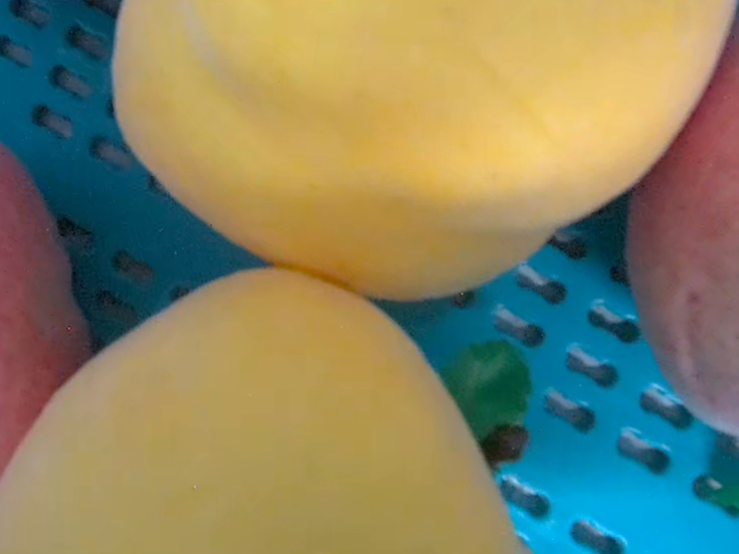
i need the depth for the surface at [628, 118]
(in cm) -> 7.0 centimetres
i need the depth for the surface at [649, 85]
(in cm) -> 6.9 centimetres
i need the depth for the surface at [101, 440]
(in cm) -> 7.1 centimetres
i need the depth for the surface at [483, 525]
(in cm) -> 7.7 centimetres
i need the depth for the surface at [170, 110]
(in cm) -> 7.9 centimetres
i need the depth for the surface at [239, 103]
(in cm) -> 7.1 centimetres
What distance separates the surface at [318, 480] from the camera? (in cm) -> 7.0 centimetres
